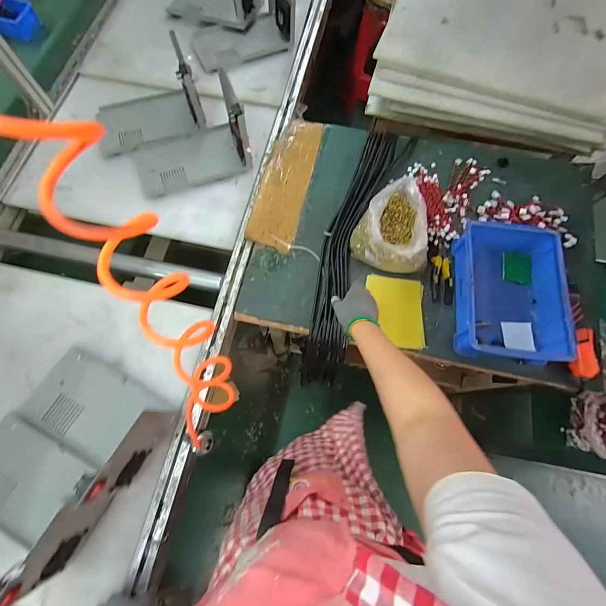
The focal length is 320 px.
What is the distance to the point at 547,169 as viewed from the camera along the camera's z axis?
878 millimetres

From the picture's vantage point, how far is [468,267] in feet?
2.295

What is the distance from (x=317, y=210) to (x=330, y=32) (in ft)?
5.466

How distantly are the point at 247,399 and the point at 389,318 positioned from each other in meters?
0.849

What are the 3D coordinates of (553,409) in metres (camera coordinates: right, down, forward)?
(0.795, 0.340, 1.025)

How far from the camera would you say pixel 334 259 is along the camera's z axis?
769 millimetres

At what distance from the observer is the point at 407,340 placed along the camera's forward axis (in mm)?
728

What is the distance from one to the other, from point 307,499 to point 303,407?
0.919 metres

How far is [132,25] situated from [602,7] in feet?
4.437

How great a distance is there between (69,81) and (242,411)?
1243 mm

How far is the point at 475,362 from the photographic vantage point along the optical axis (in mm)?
698

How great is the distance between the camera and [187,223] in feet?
2.659

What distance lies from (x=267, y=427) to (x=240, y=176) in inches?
39.24

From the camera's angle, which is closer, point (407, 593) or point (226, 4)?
point (407, 593)

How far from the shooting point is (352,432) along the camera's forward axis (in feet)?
2.136

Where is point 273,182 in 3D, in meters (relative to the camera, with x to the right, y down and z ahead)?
(-0.077, -0.310, 0.849)

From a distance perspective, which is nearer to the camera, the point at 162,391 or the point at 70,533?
the point at 70,533

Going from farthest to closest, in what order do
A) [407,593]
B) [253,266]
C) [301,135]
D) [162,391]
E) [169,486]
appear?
1. [301,135]
2. [253,266]
3. [162,391]
4. [169,486]
5. [407,593]

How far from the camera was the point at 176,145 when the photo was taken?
2.848 ft

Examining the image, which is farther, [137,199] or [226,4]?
[226,4]

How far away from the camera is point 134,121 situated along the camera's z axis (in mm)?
872

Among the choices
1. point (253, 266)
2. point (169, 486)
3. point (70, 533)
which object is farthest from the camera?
point (253, 266)

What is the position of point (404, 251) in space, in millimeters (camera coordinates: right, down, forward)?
(207, -106, 668)
